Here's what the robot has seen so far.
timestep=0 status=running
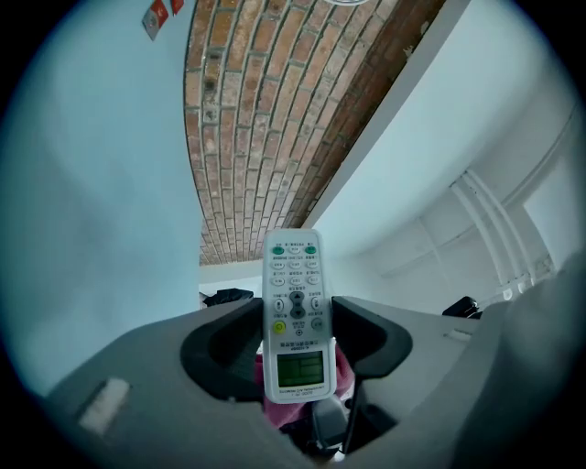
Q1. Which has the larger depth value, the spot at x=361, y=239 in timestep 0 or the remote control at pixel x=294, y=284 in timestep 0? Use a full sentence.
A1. Comparing how far the spot at x=361, y=239 in timestep 0 and the remote control at pixel x=294, y=284 in timestep 0 are from the camera, the farther is the spot at x=361, y=239 in timestep 0.

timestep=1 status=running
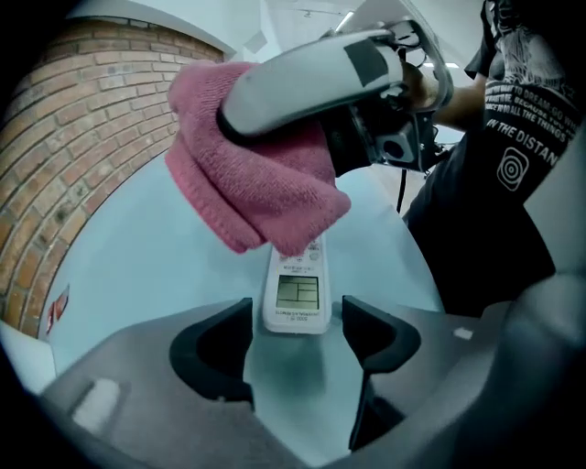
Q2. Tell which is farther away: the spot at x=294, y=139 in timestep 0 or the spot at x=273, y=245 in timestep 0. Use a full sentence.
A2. Of the spot at x=294, y=139 in timestep 0 and the spot at x=273, y=245 in timestep 0, the camera is farther from the spot at x=294, y=139 in timestep 0.

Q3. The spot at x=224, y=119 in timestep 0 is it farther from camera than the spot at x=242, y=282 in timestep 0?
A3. No

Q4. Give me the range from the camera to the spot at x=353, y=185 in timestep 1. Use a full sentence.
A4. The photo places the spot at x=353, y=185 in timestep 1 at a depth of 225 millimetres.

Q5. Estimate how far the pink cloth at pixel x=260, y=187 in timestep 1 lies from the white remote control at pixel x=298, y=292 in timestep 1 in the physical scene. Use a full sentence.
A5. Taking depth into account, the white remote control at pixel x=298, y=292 in timestep 1 and the pink cloth at pixel x=260, y=187 in timestep 1 are 74 millimetres apart.

